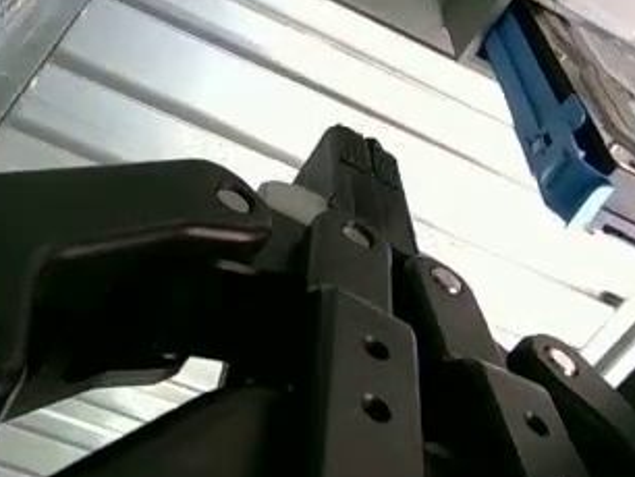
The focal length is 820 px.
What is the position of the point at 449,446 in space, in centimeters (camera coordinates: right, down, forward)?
(1.6, 2.5, 9.9)

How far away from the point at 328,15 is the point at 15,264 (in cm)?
28.6

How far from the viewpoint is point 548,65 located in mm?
266

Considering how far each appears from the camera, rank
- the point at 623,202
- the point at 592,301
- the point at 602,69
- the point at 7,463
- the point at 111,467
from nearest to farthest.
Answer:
the point at 111,467
the point at 623,202
the point at 602,69
the point at 592,301
the point at 7,463

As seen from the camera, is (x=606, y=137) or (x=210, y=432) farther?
(x=606, y=137)

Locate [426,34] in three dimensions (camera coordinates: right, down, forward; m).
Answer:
(0.046, -0.087, 0.350)

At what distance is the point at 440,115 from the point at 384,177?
0.229m

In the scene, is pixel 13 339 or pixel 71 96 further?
pixel 71 96

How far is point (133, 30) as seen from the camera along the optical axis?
352mm

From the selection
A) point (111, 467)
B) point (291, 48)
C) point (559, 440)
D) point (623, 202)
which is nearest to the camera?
point (111, 467)

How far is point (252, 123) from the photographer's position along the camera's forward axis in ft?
1.239

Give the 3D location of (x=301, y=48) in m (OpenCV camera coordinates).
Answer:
(-0.007, -0.083, 0.357)

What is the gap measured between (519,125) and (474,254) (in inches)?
6.67

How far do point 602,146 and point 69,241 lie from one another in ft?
0.541

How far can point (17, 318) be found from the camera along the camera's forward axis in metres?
0.076

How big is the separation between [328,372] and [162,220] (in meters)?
0.030

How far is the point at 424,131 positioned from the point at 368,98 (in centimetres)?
3.1

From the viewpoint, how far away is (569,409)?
11.2 centimetres

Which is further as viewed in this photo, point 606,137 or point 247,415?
point 606,137

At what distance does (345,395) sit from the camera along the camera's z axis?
8.4cm

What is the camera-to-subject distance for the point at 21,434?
499mm

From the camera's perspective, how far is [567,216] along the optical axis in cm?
20.9

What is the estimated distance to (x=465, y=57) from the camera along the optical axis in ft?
1.018
